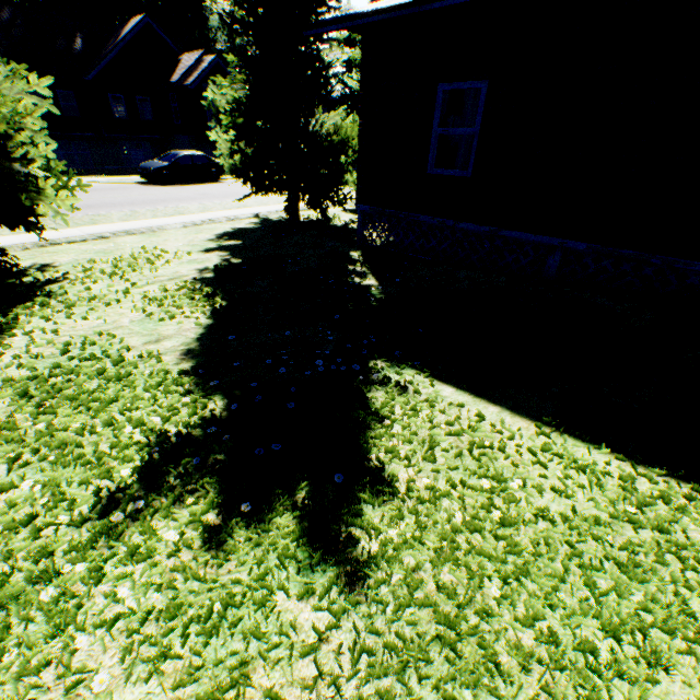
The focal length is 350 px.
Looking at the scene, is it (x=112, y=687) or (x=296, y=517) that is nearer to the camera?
(x=112, y=687)

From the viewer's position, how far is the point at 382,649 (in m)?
2.03

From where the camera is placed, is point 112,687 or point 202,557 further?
point 202,557

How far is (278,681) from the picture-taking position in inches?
74.4

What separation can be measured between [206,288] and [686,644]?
7137mm

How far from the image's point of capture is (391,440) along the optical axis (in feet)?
11.2

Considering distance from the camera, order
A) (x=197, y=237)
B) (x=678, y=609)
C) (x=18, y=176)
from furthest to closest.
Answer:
(x=197, y=237) > (x=18, y=176) > (x=678, y=609)

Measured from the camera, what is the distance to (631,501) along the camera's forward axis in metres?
2.79

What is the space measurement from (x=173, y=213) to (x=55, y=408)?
10833mm

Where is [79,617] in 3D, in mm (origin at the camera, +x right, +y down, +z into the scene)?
(-1634, 1615, 2113)

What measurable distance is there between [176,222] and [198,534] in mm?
11202

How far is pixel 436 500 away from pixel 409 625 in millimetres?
939

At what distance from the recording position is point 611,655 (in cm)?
201

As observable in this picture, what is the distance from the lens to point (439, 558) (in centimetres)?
244

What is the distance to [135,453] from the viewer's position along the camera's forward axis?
3.16 metres

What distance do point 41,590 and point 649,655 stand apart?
3669mm

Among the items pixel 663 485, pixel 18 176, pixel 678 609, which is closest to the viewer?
pixel 678 609

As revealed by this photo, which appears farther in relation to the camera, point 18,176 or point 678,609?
point 18,176

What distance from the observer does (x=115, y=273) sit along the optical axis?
7105 mm

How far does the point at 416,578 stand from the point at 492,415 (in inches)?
79.1

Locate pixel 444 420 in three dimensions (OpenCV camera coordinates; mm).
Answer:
(1003, 748, 3709)

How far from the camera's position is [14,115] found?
5.85 m

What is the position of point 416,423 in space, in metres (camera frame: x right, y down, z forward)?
(0.67, 0.75, 3.55)
